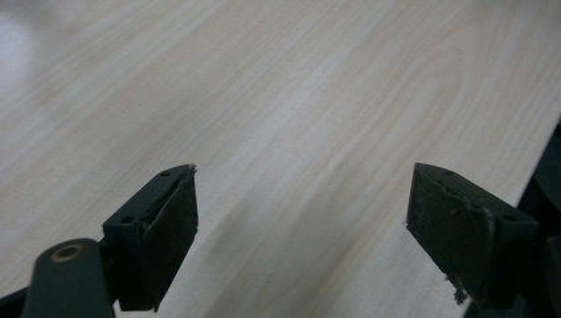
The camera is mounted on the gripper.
**Question:** So which is further, the surface at [516, 102] or the surface at [113, 263]?
Options: the surface at [516, 102] | the surface at [113, 263]
**Answer:** the surface at [516, 102]

**Question:** Check which of the surface at [39, 41] and the surface at [328, 301] is farther from the camera.
Options: the surface at [39, 41] | the surface at [328, 301]
**Answer:** the surface at [39, 41]

**Question:** Identify the one closer to the camera: the surface at [65, 102] or the surface at [273, 282].
Options: the surface at [65, 102] | the surface at [273, 282]
**Answer:** the surface at [273, 282]

**Question:** Depth of the surface at [216, 164] from the viewer?
Options: 19.7 centimeters | 13.5 centimeters | 9.3 centimeters
**Answer:** 13.5 centimeters

